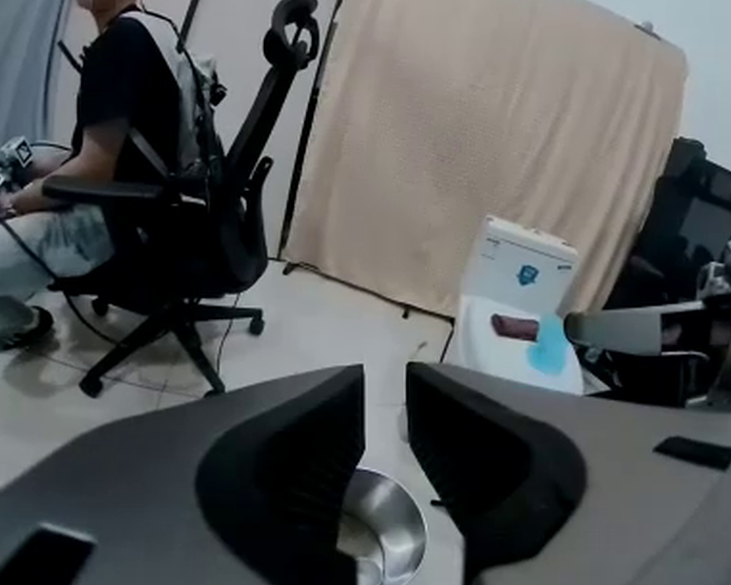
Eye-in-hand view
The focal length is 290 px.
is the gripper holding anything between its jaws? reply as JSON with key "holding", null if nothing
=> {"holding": null}
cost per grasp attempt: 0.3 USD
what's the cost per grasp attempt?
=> It's 0.3 USD per grasp attempt.
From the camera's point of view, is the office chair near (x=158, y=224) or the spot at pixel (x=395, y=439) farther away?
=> The spot at pixel (x=395, y=439), it's more distant.
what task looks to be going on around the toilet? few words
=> possibly cleaning a toilet
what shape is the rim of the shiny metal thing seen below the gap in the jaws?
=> Its rim is round.
